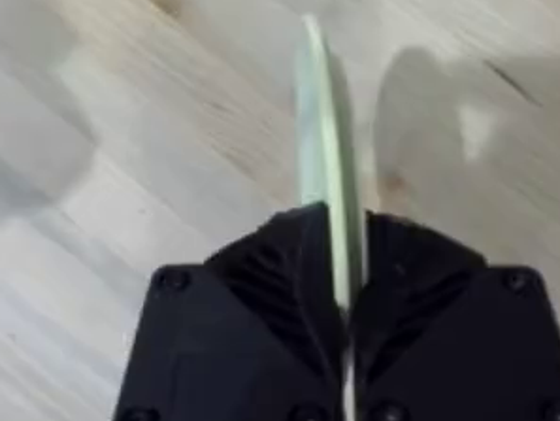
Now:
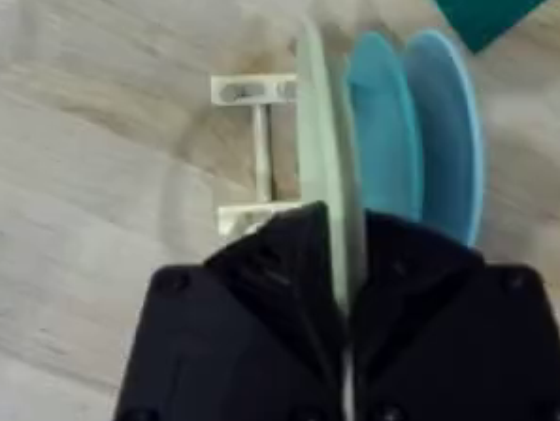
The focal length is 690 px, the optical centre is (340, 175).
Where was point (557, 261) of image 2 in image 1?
out of view
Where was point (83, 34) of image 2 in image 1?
out of view
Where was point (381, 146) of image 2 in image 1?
out of view
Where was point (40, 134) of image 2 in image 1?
out of view
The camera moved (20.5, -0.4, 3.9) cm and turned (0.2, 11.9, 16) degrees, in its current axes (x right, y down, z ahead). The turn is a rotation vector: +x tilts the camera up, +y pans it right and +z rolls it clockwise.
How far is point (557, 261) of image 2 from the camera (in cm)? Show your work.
Same point in image 1: out of view, so can't triangulate
Depth ≈ 39.4 cm
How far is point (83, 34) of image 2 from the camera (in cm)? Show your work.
Same point in image 1: out of view, so can't triangulate
Depth ≈ 35.7 cm
